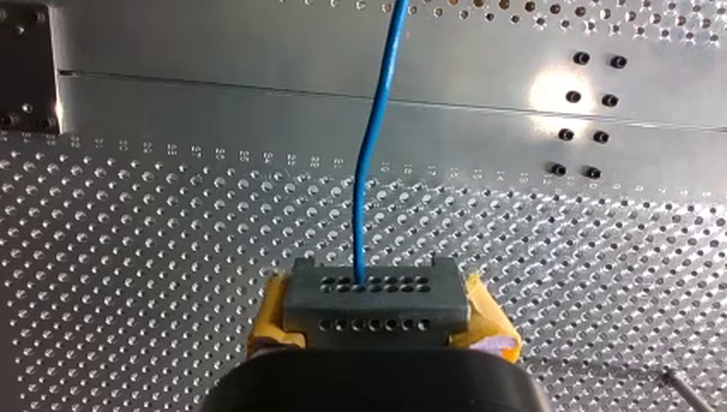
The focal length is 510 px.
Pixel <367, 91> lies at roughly 42.1 cm from the camera.
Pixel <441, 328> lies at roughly 11.3 cm from the camera.
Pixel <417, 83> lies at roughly 41.9 cm from the camera.
